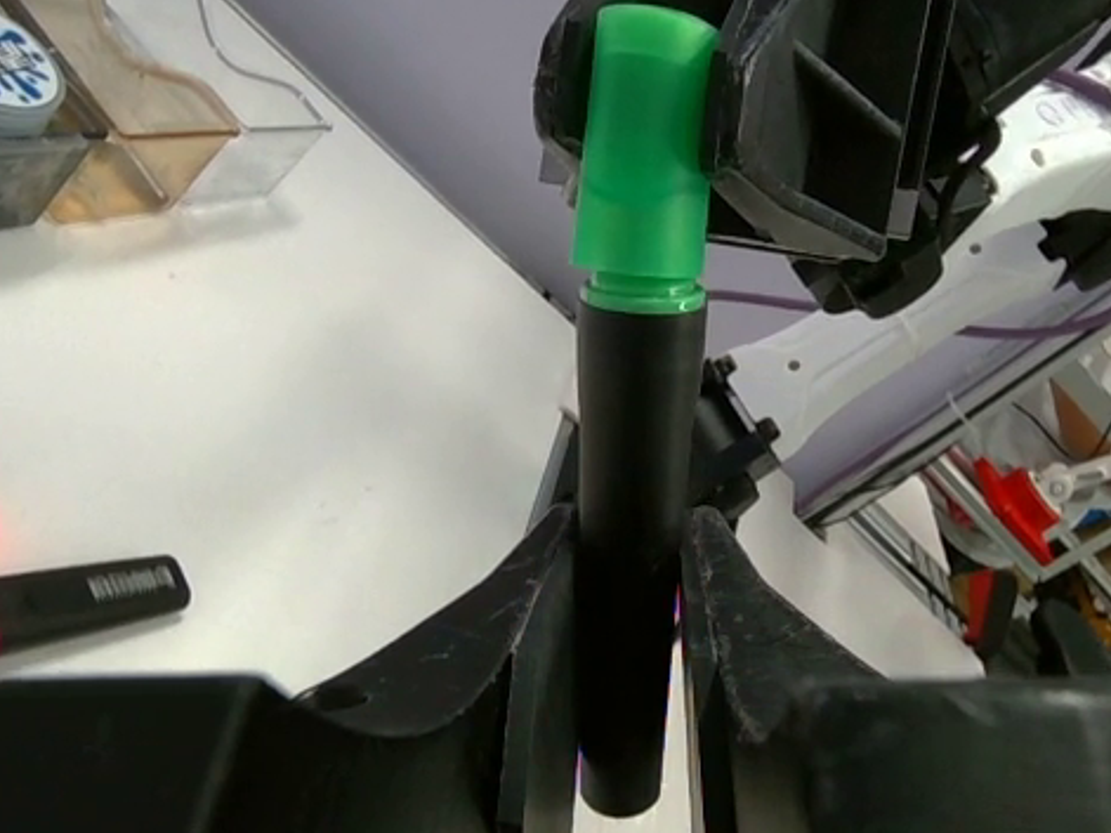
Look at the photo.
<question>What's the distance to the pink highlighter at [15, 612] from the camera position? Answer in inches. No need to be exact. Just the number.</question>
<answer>12</answer>
